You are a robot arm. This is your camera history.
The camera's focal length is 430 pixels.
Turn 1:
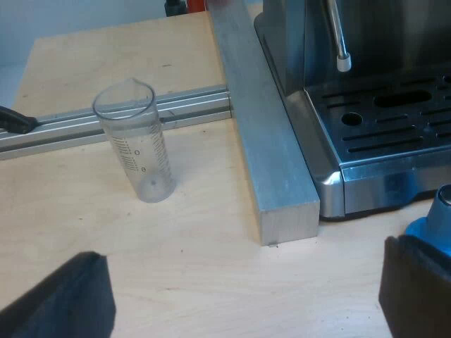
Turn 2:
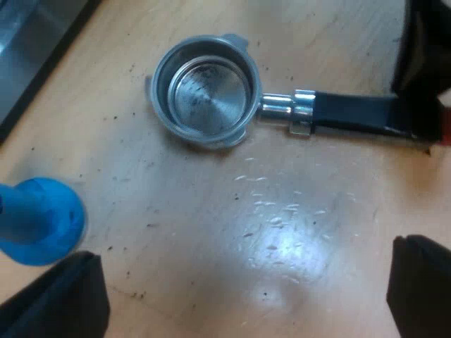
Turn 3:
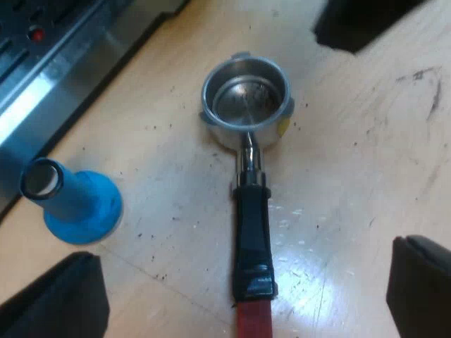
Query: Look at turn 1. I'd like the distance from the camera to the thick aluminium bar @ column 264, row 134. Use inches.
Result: That's 16.1 inches.
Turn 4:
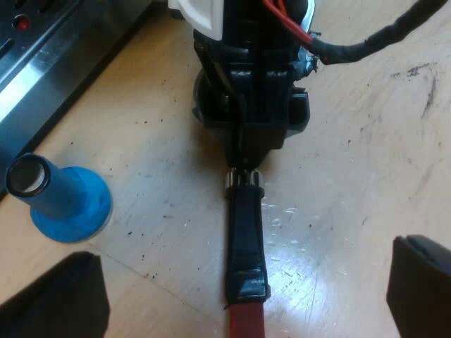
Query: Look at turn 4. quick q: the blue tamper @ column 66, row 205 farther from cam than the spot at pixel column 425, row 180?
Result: no
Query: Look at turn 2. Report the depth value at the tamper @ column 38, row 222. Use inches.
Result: 8.5 inches or so.
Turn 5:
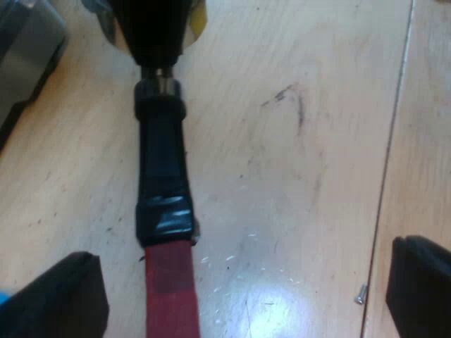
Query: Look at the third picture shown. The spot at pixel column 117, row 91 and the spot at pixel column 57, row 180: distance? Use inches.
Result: ~4.6 inches
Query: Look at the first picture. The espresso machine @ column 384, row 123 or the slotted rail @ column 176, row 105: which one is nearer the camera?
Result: Pretty sure it's the espresso machine.
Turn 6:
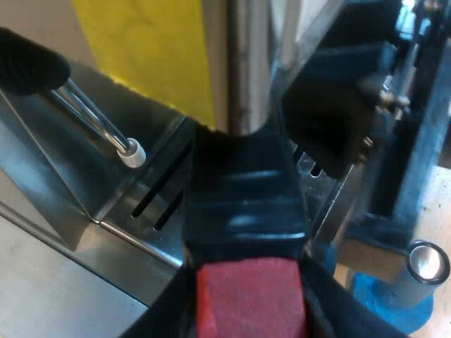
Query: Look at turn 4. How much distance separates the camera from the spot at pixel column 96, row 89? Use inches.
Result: That's 12.4 inches.
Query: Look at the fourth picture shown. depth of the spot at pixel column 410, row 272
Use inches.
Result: About 4.2 inches from the camera.
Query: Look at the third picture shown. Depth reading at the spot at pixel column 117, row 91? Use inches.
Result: The spot at pixel column 117, row 91 sits about 12.8 inches away.
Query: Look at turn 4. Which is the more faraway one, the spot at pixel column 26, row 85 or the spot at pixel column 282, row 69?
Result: I'd go with the spot at pixel column 26, row 85.
